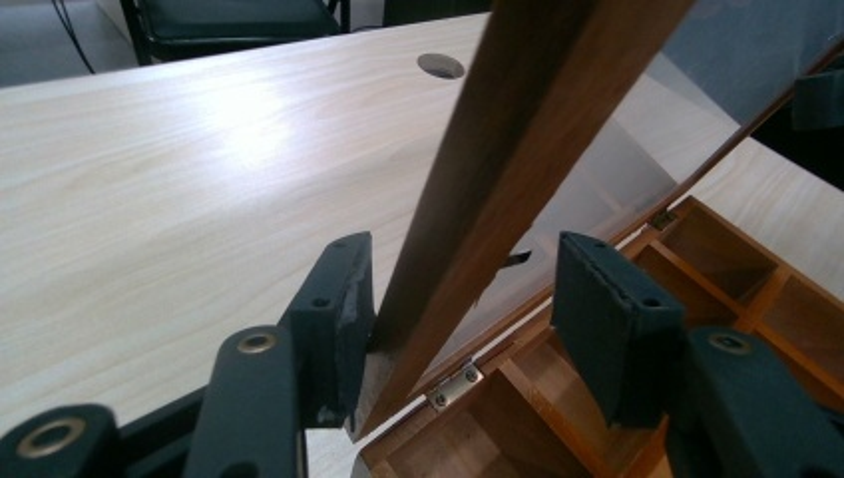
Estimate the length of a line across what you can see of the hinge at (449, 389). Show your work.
Physical size ~ 2.3 cm
Endpoints: (432, 403), (479, 368)
Apparent size = sqrt((479 - 432)**2 + (403 - 368)**2) = 59 px
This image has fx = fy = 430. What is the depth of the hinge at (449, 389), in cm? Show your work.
Depth = focal length * physical size / apparent size = 430 * 2.3 / 59 = 16.8 cm
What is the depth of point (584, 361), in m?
0.083
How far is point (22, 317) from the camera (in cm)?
19.9
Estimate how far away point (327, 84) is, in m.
0.373
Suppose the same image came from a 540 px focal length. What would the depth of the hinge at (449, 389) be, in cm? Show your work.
Depth = focal length * physical size / apparent size = 540 * 2.3 / 59 = 21.1 cm
